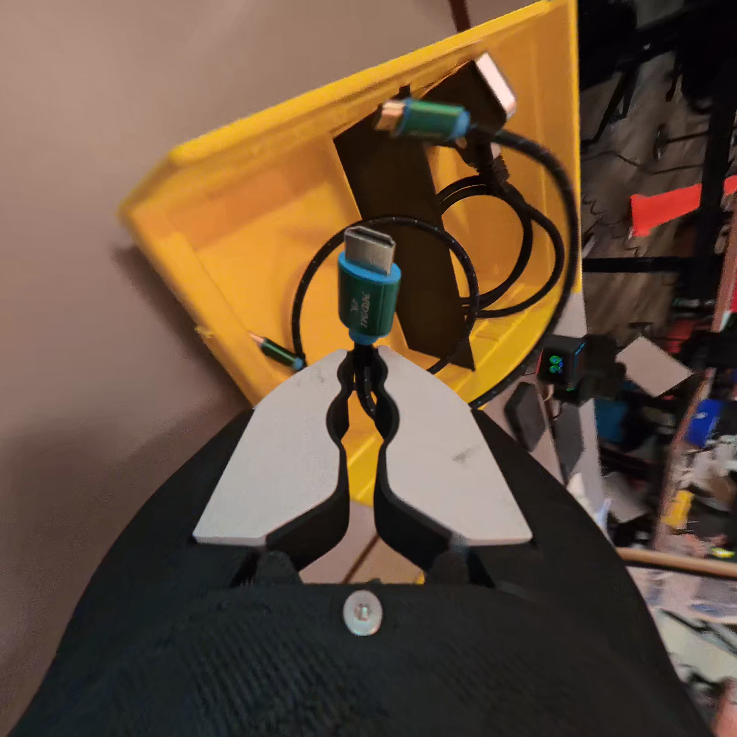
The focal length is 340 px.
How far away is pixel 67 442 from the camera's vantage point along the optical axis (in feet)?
0.600

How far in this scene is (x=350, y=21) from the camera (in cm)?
23.7

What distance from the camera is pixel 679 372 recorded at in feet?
8.444

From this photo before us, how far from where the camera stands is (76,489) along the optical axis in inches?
7.49

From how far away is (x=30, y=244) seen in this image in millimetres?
159

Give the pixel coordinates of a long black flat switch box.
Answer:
(400,240)

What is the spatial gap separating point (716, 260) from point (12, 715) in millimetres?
2179

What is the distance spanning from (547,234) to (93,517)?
404 millimetres

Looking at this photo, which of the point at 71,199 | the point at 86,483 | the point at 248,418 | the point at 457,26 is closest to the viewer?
the point at 248,418

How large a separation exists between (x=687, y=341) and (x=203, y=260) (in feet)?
13.641

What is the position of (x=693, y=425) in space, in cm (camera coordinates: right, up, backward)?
(230.8, -41.6, -248.0)

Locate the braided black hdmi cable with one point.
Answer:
(363,379)

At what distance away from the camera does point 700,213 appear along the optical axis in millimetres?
1383

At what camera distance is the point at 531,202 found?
1.011 feet

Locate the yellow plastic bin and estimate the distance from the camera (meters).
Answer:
(237, 231), 0.216 meters

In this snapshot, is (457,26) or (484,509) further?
(457,26)

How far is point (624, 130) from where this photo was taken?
2.263 meters

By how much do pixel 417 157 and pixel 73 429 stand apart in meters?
0.249

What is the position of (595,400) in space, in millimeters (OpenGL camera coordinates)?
(1927, -281, -2952)

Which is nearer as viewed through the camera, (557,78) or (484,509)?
(484,509)
